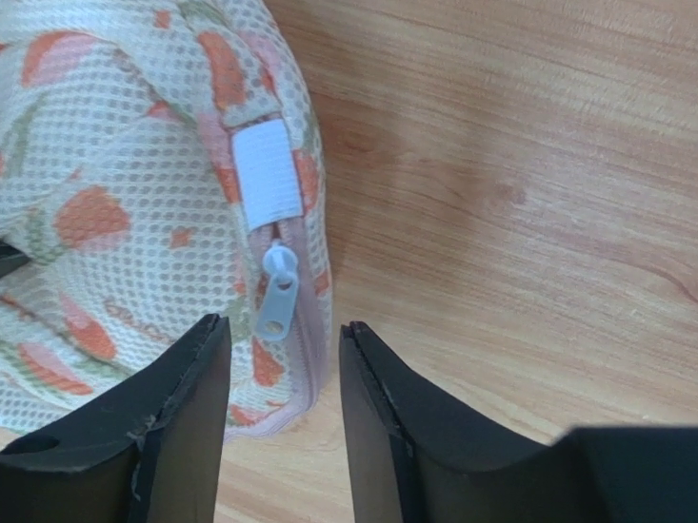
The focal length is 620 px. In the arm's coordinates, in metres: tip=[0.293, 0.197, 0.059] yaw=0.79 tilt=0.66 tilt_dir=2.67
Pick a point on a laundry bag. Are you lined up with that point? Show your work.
Laundry bag: at (44, 63)
Spot straight below the gripper: (286, 326)
Offset right in the picture ≈ -0.072 m
Offset up in the picture ≈ 0.065 m
Picture right, in the arm's axes = (cos(yaw), sin(yaw)) = (cos(0.79), sin(0.79)) = (0.704, 0.710)
Picture up, in the arm's axes = (-sin(yaw), cos(yaw)) = (-0.710, 0.704)
Move = offset right × picture right + offset up × picture up = -0.072 × (0.704, 0.710) + 0.065 × (-0.710, 0.704) = (-0.097, -0.005) m
New position = tip + move = (0.293, 0.197) + (-0.097, -0.005) = (0.196, 0.192) m
Distance to move = √((-0.097)² + (-0.005)²) = 0.097 m
Lined up (within 0.02 m)? 0.097 ≥ 0.02, so no
